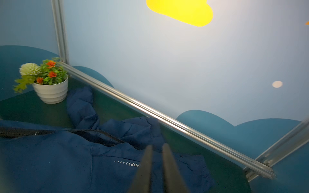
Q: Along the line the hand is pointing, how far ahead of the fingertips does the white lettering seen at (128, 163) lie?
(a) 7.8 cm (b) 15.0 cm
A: b
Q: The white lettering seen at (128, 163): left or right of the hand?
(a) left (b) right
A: a
